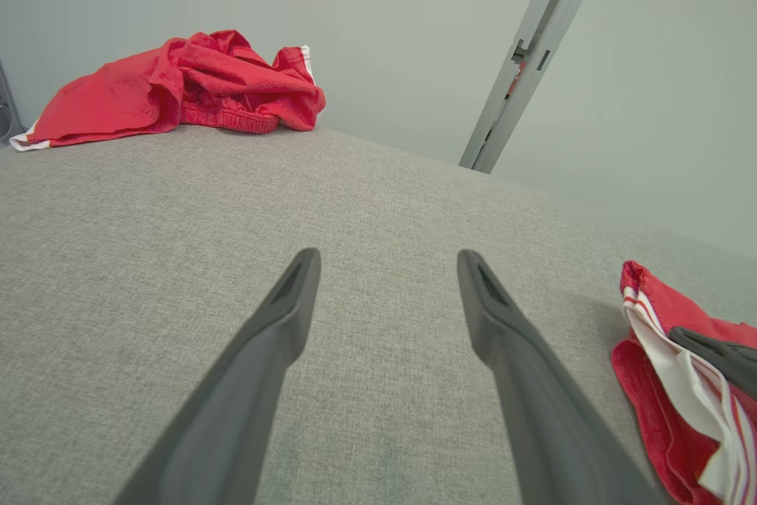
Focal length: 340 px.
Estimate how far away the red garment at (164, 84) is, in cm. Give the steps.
Real size ≈ 7.8 cm
Edges: (162, 46), (168, 130)
Size in pixels = √((168 − 162)² + (130 − 46)²) = 84 px
Distance = focal length × real size / size in pixels = 340 × 7.8 / 84 = 31.6 cm
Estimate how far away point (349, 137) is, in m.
0.421
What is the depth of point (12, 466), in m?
0.121
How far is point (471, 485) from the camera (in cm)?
15.8
